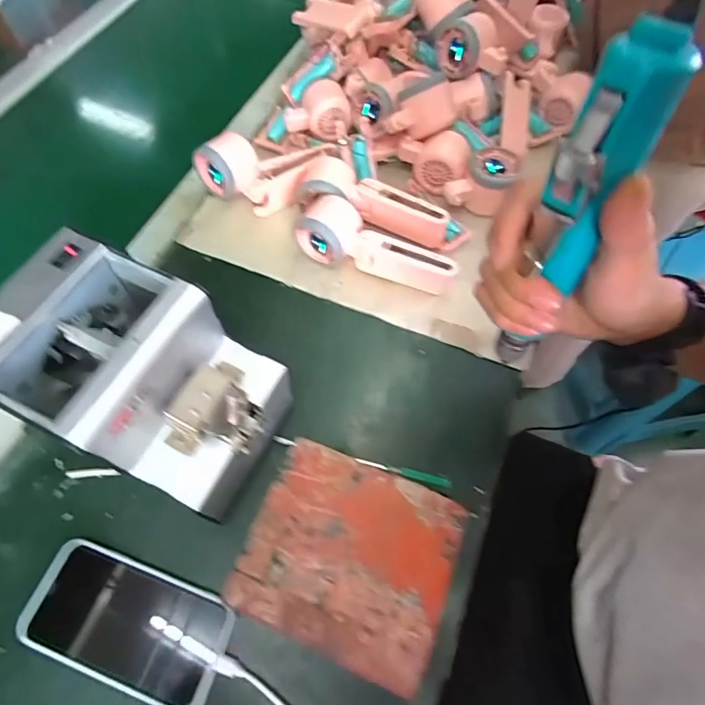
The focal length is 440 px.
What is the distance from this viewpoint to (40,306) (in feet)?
0.93

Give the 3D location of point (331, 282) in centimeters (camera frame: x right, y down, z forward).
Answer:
(-2.3, -7.5, 47.4)

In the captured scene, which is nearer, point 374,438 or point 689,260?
point 374,438

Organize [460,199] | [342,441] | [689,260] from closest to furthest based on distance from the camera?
[342,441], [460,199], [689,260]

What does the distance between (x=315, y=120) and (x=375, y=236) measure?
20.5 centimetres

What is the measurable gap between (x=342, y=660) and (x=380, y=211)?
16.06 inches

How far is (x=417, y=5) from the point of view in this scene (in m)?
0.56

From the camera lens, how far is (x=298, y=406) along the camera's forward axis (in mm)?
406

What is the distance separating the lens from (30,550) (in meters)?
0.34

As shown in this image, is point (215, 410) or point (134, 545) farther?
point (134, 545)

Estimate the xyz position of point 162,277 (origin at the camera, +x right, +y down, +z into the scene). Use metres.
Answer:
(-0.130, -0.051, 0.299)

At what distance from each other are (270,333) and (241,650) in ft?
0.88

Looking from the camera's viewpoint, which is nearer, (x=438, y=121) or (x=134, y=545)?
(x=134, y=545)

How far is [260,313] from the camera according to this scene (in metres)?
0.46

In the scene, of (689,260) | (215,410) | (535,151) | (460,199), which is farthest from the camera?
(689,260)

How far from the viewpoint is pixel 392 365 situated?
17.01 inches

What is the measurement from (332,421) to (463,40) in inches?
18.24

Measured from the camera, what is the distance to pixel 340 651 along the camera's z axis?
11.47 inches

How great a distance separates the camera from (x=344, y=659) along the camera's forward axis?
289 mm

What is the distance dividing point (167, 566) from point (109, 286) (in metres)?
0.22

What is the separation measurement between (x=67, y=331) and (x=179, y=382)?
3.14 inches

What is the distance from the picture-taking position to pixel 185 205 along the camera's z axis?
0.51 metres

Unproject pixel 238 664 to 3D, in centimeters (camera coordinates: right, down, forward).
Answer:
(-8.3, 22.6, 31.5)
